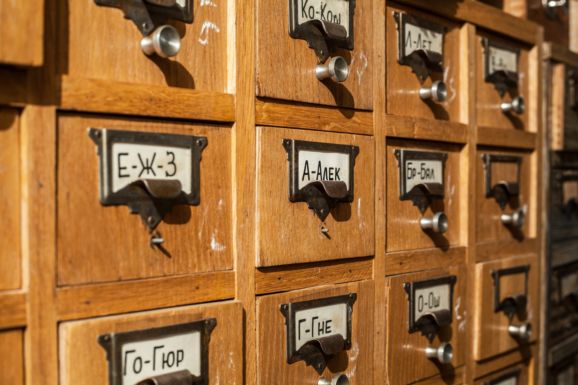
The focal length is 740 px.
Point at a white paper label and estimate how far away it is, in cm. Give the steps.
Location: (150, 164)
Edge pixels: (112, 163), (190, 165)
Size in the image = sqrt((190 - 112)^2 + (165 - 163)^2) = 78 px
Real size ≈ 5.7 cm
Distance = focal length * real size / size in the image = 740 * 5.7 / 78 = 54.1 cm
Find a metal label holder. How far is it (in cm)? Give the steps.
Location: (144, 188)
Edge pixels: (98, 159), (199, 191)
Size in the image = sqrt((199 - 98)^2 + (191 - 159)^2) = 106 px
Real size ≈ 7.6 cm
Distance = focal length * real size / size in the image = 740 * 7.6 / 106 = 53.1 cm
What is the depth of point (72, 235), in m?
0.507
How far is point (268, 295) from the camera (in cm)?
60.1
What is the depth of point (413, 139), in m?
0.736
